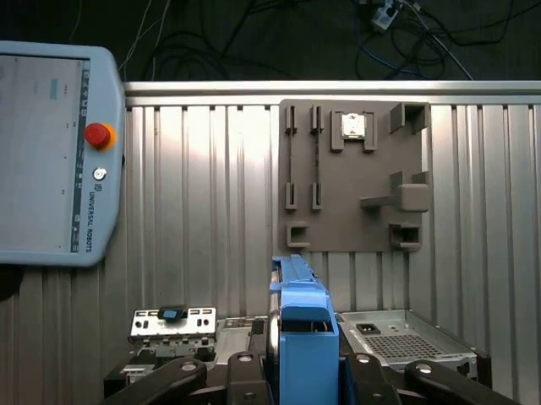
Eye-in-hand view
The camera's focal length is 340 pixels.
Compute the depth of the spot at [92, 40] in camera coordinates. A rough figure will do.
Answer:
131 cm
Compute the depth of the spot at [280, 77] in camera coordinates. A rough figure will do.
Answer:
131 cm
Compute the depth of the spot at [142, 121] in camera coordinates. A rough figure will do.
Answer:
48 cm
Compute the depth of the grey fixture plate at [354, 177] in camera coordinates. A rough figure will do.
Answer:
48 cm
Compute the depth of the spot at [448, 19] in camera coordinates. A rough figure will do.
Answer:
133 cm
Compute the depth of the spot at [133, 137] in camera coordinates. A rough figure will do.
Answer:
48 cm
